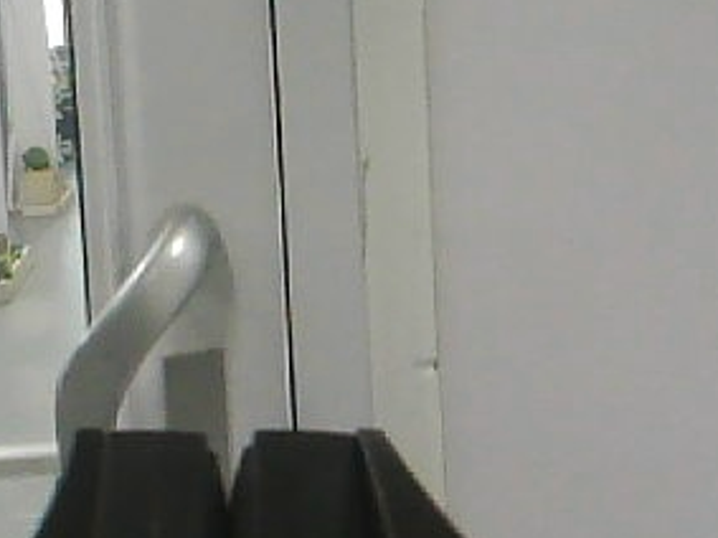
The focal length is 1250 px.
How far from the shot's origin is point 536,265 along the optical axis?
0.541m

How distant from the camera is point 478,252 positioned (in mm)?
536

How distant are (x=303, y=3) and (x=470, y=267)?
0.433 feet

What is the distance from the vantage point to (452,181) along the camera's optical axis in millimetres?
529

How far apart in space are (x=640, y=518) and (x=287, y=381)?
0.551ft

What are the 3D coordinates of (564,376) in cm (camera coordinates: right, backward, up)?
(8.7, -55.1, -4.5)

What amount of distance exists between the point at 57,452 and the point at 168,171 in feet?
0.411

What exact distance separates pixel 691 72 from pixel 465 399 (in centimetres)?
16.6

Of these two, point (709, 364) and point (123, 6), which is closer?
point (123, 6)

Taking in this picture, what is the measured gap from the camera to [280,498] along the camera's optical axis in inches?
4.12

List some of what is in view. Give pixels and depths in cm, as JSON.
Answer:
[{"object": "curved silver handle", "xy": [150, 305], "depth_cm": 48.0}]

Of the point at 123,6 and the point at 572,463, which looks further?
the point at 572,463

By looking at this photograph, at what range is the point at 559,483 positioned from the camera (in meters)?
0.558

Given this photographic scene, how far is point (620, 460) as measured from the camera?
0.562 metres

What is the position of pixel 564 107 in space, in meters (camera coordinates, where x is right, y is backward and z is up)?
(0.085, -0.530, 0.067)

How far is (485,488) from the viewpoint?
0.552 meters

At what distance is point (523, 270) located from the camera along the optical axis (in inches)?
21.28
